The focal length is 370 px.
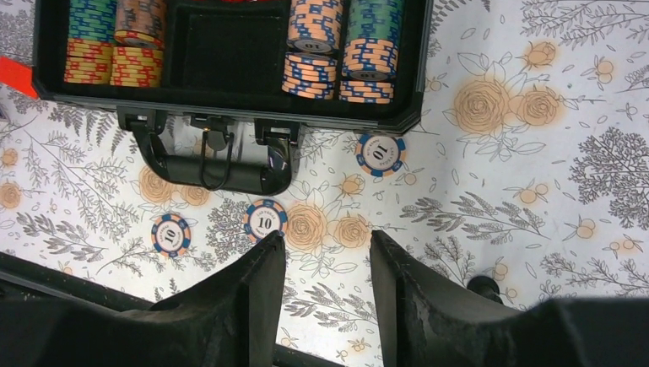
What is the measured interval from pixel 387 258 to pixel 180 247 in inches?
11.01

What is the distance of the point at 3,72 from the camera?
35.9cm

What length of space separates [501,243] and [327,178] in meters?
0.148

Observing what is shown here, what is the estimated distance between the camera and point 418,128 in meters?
0.292

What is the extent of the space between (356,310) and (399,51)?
0.207 meters

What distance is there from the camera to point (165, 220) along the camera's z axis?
0.341 meters

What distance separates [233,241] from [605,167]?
303mm

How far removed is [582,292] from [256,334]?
0.279 metres

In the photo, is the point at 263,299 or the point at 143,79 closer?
the point at 263,299

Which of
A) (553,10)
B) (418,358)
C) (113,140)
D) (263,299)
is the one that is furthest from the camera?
(113,140)

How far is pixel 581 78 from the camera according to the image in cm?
26.7

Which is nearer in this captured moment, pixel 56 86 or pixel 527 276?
pixel 527 276

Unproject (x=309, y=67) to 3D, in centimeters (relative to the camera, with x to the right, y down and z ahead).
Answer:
(-1.1, -8.3, 26.5)

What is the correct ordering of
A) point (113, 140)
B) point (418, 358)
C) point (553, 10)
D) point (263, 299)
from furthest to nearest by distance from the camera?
1. point (113, 140)
2. point (553, 10)
3. point (263, 299)
4. point (418, 358)

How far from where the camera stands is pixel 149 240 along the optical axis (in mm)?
346

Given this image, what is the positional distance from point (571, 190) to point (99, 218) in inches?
16.42

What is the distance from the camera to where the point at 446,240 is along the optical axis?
11.35 inches

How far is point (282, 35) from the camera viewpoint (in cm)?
28.9

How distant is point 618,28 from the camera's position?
261mm

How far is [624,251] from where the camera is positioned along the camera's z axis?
26.1 centimetres

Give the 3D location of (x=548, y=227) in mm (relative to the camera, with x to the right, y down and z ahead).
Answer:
(170, 33, 272)

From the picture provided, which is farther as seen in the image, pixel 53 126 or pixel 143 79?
pixel 53 126

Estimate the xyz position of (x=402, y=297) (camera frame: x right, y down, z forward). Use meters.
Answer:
(0.018, 0.026, 0.084)
